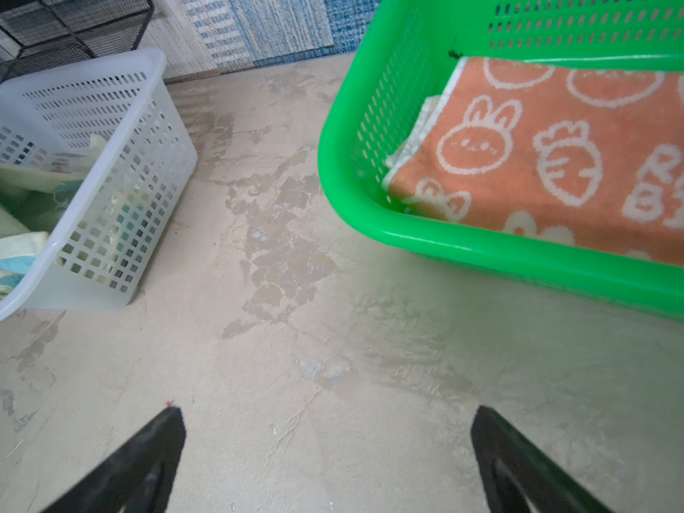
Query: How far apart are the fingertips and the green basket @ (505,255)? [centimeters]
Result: 9.3
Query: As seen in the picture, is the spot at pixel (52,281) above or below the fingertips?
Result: above
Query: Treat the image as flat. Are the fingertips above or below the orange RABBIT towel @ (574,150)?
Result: below
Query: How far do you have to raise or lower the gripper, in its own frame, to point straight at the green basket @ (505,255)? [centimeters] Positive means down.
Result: -3.4
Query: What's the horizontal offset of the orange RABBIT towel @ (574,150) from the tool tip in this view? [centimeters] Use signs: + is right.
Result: 16.3
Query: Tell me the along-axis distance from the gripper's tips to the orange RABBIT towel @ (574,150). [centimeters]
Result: 14.0
